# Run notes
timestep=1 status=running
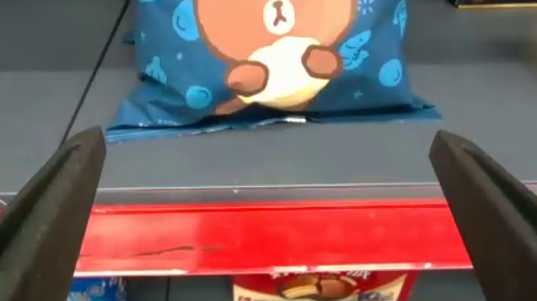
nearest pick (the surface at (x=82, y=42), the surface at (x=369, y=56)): The surface at (x=369, y=56).
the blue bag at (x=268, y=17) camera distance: 0.24 metres.
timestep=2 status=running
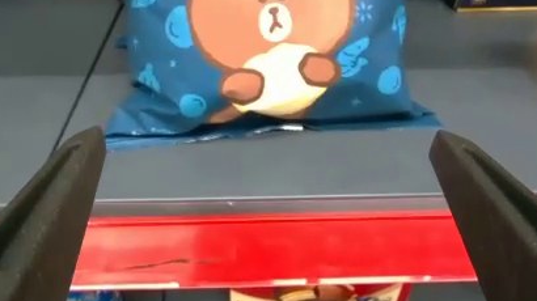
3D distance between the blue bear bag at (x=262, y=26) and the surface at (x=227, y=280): 0.14 metres.
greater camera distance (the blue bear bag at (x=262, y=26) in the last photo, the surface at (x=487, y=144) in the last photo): The surface at (x=487, y=144) in the last photo.
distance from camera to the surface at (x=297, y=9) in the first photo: 0.25 metres.
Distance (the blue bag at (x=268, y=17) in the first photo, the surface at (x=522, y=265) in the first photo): 0.19 metres.
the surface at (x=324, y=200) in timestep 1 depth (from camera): 0.24 metres.
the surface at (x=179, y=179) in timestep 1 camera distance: 0.24 metres.
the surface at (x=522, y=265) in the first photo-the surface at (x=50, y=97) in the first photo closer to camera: The surface at (x=522, y=265) in the first photo.
